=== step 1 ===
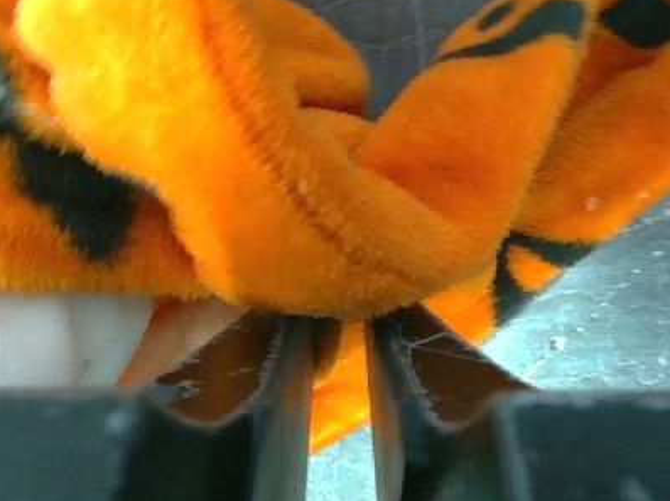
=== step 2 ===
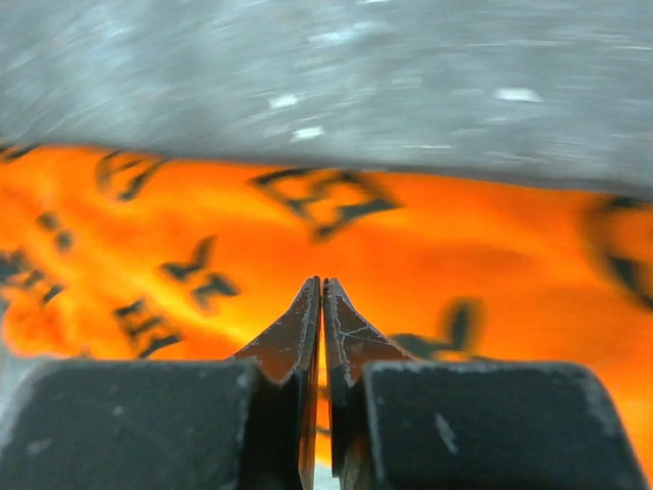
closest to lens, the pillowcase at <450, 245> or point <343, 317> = point <343, 317>
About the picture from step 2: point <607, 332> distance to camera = 0.157 metres
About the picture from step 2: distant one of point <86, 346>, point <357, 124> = point <86, 346>
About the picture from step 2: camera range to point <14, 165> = 0.323 metres
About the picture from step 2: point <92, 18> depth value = 0.288 metres
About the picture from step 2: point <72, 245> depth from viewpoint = 0.307 metres
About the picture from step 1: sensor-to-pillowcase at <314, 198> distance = 0.106 metres
